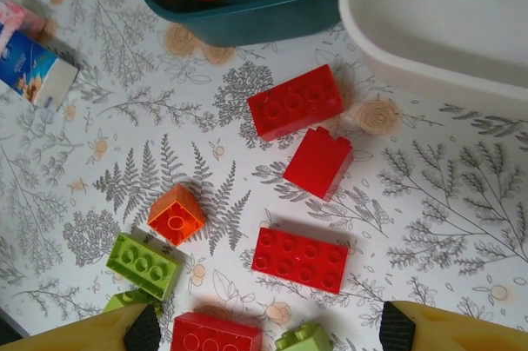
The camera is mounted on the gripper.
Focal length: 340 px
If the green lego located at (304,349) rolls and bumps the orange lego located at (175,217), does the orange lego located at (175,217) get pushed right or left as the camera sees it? left
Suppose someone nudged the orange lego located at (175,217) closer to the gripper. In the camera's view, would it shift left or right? right
